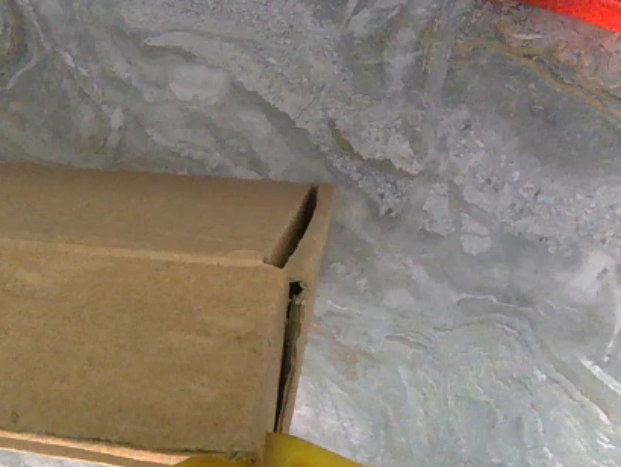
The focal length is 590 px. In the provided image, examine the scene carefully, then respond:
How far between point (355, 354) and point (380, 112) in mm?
99

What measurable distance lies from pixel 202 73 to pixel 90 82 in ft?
0.16

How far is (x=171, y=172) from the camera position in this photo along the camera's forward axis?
242mm

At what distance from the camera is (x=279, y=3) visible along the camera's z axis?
229 mm

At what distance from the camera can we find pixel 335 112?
234 mm

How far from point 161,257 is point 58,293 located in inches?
0.71

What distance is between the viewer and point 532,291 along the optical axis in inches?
9.47

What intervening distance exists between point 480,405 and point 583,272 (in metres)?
0.07

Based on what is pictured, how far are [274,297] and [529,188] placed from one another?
0.17 metres

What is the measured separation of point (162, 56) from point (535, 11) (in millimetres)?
142

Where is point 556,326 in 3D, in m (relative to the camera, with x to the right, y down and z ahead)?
(0.097, 0.037, 0.242)

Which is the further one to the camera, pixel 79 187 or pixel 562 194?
pixel 562 194

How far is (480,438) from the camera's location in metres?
0.25

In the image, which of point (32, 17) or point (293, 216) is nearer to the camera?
point (293, 216)

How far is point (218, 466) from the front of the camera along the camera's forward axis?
0.08m

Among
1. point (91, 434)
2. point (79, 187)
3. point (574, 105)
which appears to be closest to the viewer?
point (91, 434)

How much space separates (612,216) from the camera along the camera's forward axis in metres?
0.23

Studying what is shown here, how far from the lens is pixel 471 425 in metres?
0.25

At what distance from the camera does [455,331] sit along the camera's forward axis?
0.24 m

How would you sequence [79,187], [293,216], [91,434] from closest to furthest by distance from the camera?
[91,434]
[293,216]
[79,187]

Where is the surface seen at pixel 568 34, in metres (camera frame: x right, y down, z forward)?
(0.093, -0.073, 0.225)

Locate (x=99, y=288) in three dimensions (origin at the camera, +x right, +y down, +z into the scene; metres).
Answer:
(-0.035, 0.009, 0.095)

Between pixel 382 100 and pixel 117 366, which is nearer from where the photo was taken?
pixel 117 366
